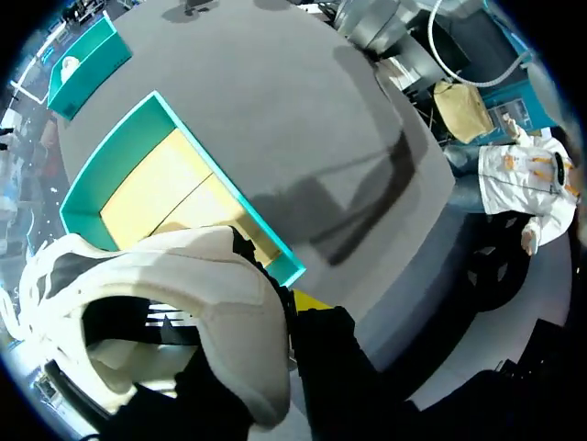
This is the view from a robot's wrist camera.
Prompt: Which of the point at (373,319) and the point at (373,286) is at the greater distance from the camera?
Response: The point at (373,319)

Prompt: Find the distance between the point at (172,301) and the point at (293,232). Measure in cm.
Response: Approximately 33.4 centimeters

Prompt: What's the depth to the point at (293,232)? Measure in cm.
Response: Approximately 39.3 centimeters

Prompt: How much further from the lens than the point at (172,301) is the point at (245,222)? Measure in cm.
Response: Approximately 31.0 centimeters

